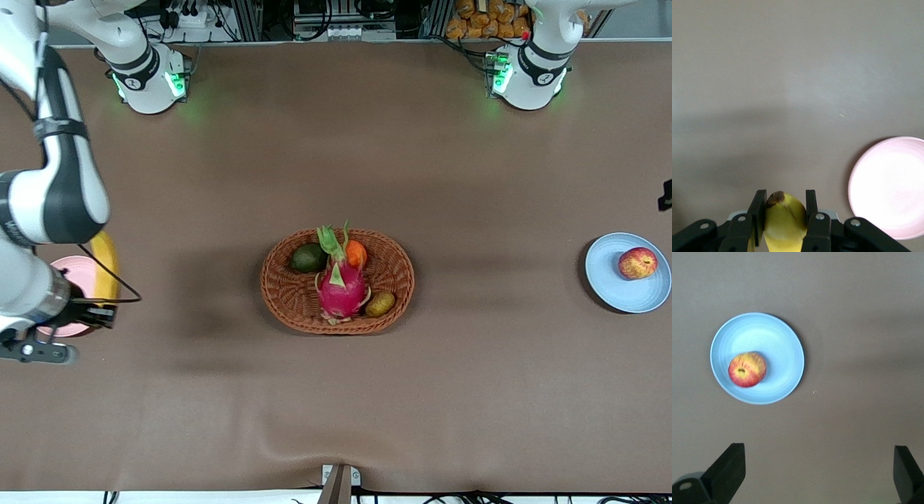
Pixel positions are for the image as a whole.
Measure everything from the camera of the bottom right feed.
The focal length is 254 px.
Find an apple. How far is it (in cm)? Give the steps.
Location: (747, 368)
Edge pixels: (728, 373), (766, 366)
Size in pixels = sqrt((766 - 728)^2 + (373 - 366)^2) = 39 px
Actual size ≈ 7.5 cm
Depth = focal length * actual size / size in pixels = 254 * 7.5 / 39 = 48.8 cm
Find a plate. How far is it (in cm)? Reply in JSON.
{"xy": [772, 339], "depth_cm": 54.9}
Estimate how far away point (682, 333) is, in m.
0.54
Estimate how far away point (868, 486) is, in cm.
65.1
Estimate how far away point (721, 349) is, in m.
0.54
